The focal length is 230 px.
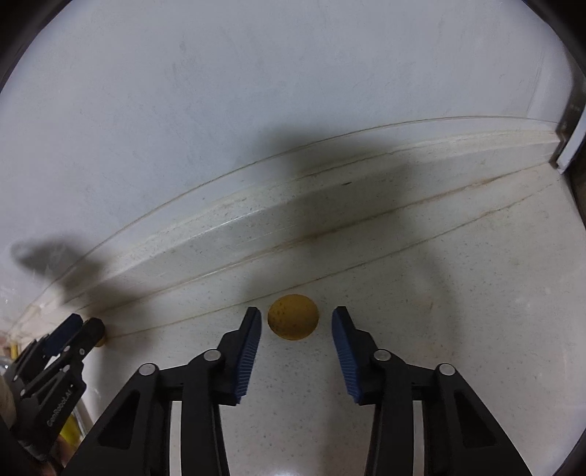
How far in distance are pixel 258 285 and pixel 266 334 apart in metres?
0.03

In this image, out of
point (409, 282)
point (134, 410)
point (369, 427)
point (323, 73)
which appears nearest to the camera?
point (134, 410)

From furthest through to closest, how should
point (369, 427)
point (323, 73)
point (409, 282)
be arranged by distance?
point (409, 282) → point (369, 427) → point (323, 73)

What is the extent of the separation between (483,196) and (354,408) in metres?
0.19

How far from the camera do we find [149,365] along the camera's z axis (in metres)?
0.07

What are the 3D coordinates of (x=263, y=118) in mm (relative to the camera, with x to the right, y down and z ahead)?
(-14, -57, 84)

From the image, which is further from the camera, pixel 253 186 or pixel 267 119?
pixel 253 186

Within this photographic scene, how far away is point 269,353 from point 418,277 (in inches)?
4.07

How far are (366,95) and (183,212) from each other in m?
0.11

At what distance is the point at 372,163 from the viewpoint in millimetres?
114

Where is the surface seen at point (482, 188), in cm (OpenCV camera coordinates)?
(16.1, -5.4, 14.1)

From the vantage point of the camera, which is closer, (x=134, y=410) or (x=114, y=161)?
(x=134, y=410)

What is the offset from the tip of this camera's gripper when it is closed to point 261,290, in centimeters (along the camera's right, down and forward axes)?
(-2.3, -1.1, 1.5)

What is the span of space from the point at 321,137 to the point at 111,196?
0.11 metres

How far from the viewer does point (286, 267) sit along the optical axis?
0.15 meters

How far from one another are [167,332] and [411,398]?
16.2 centimetres

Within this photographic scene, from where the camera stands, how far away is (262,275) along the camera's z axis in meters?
0.15

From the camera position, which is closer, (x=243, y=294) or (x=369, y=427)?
(x=369, y=427)

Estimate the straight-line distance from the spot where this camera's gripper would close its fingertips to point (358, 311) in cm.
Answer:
3.6

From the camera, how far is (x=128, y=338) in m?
0.15

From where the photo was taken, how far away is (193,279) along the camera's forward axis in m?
0.15

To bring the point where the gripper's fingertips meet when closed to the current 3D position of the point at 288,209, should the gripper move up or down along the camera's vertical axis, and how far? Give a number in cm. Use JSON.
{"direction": "up", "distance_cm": 5.9}

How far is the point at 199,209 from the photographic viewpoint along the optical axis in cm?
11.6

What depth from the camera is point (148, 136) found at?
7.1cm

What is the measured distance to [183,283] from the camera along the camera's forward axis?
15.5 cm

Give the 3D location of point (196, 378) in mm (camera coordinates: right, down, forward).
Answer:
(-35, 45, 65)

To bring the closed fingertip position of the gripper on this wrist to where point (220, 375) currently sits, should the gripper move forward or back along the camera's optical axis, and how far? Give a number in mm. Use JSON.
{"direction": "back", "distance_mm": 57}
